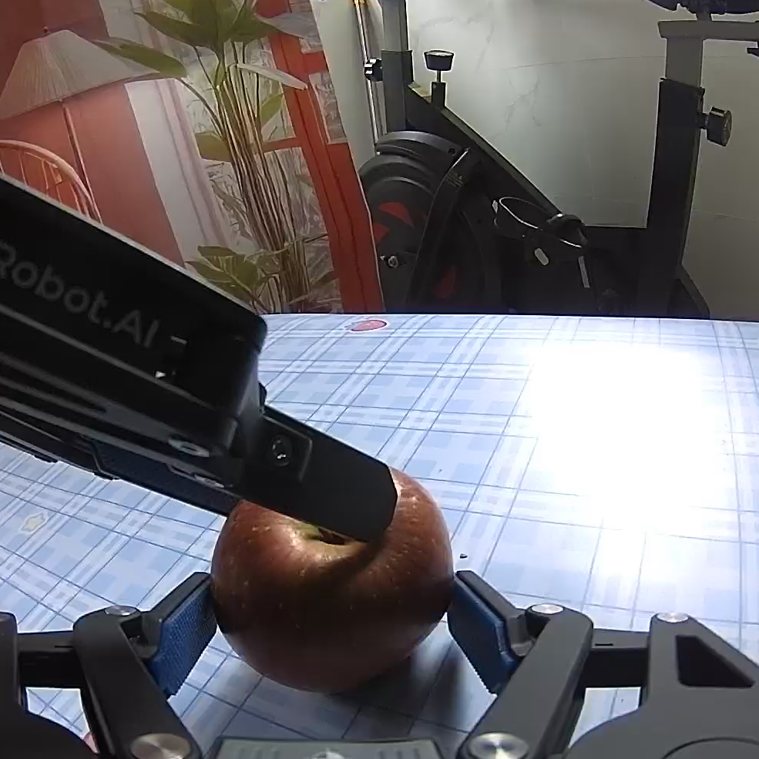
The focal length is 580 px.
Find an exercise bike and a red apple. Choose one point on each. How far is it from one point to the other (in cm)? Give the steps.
Exercise bike: at (467, 236), depth ≈ 101.2 cm
Red apple: at (321, 609), depth ≈ 11.6 cm
Difference across the image ≈ 49.8 cm
Depth difference = 101.2 − 11.6 = 89.6 cm
Total distance = √(difference across the image² + depth difference²) = √(49.8² + 89.6²) = 102.5 cm
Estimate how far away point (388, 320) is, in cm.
39.6
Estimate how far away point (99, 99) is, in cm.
74.7
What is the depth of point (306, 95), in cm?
91.8
